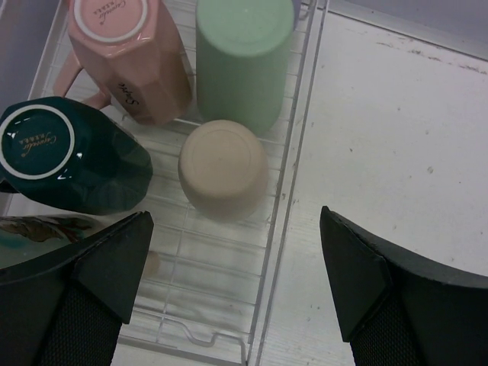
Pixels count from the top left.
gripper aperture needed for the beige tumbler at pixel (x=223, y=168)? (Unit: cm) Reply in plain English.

A grasp on the beige tumbler at pixel (x=223, y=168) requires a jaw opening of about 5.8 cm.

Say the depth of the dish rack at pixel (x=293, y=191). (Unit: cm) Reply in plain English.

Relative to the camera, the dish rack at pixel (x=293, y=191) sits at a depth of 33.7 cm.

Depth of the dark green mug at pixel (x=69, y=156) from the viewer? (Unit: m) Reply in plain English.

Measured from the camera, the dark green mug at pixel (x=69, y=156) is 0.176 m away.

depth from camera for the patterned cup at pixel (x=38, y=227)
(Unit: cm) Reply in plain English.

In this image, the depth of the patterned cup at pixel (x=38, y=227) is roughly 19.3 cm.

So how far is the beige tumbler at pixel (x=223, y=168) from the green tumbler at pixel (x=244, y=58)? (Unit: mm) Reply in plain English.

The segment joining the beige tumbler at pixel (x=223, y=168) and the green tumbler at pixel (x=244, y=58) has a length of 67 mm.

